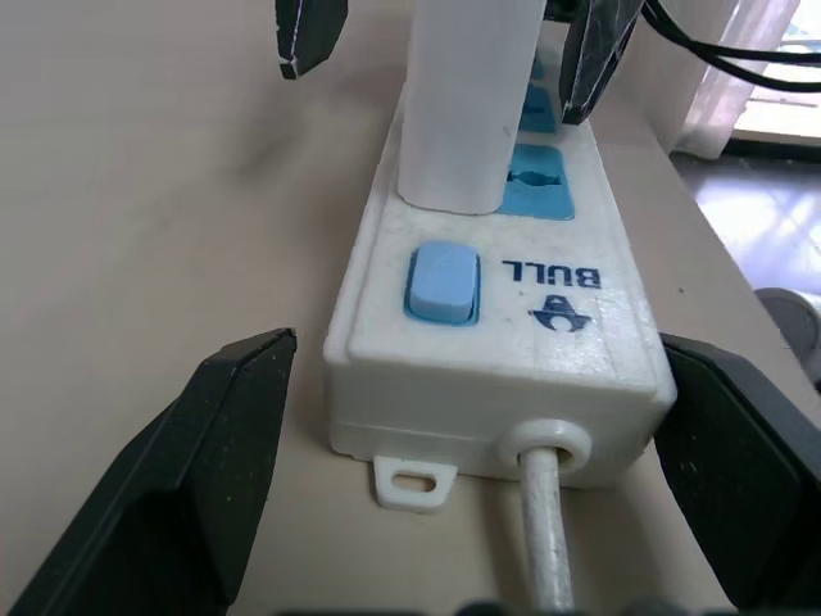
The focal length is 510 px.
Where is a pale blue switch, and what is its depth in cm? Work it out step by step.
Pixel: (443, 291)
Edge pixels: (411, 277), (476, 287)
Apparent size = √((476 − 411)² + (287 − 277)²) = 66 px
Real size ≈ 1.1 cm
Depth = focal length × real size / apparent size = 510 × 1.1 / 66 = 8.5 cm
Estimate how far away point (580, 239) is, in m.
0.104
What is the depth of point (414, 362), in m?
0.079
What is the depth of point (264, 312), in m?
0.124
